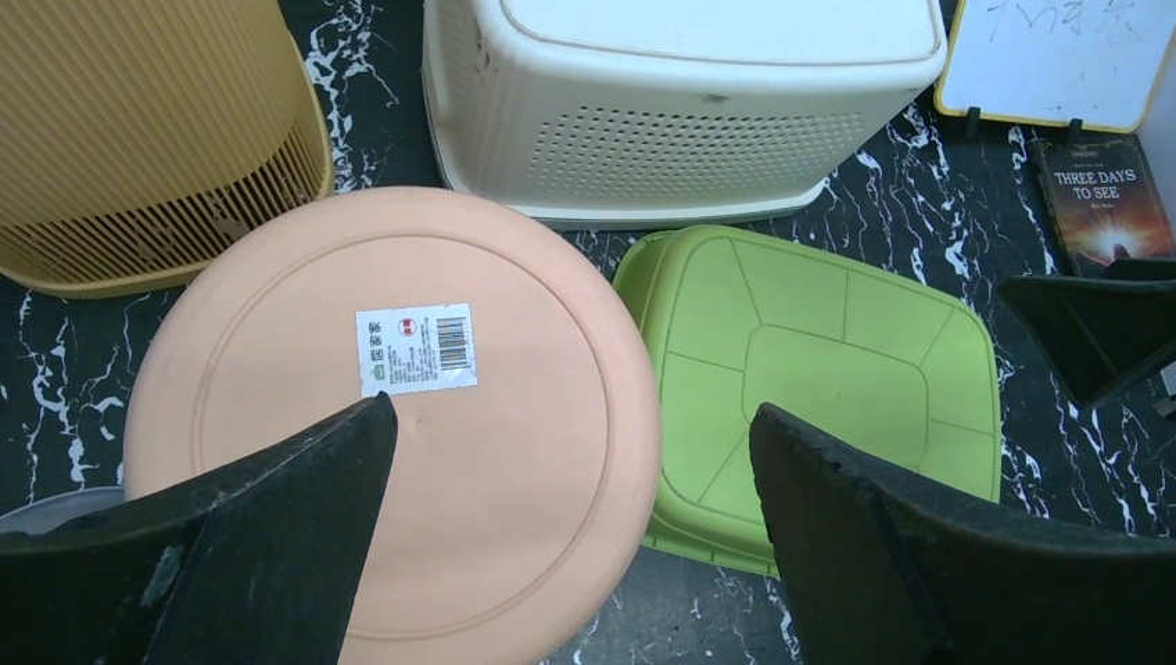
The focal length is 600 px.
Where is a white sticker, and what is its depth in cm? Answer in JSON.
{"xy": [413, 338], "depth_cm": 23.2}
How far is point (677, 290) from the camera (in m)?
0.450
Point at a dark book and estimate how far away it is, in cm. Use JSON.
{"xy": [1104, 204], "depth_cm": 68.3}
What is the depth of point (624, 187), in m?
0.475
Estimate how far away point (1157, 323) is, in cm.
26.3
